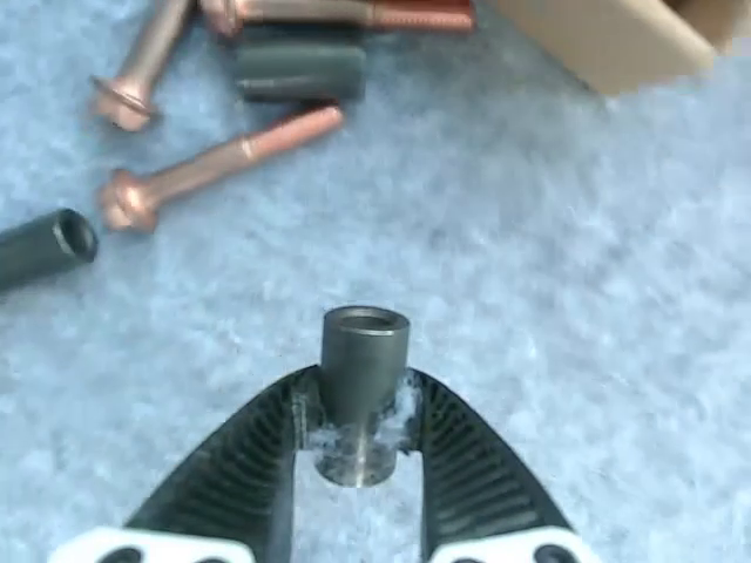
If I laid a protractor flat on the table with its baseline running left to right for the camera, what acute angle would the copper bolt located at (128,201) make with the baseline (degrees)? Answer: 17
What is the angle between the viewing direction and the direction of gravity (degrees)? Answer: 12
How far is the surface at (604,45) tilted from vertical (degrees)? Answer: 1
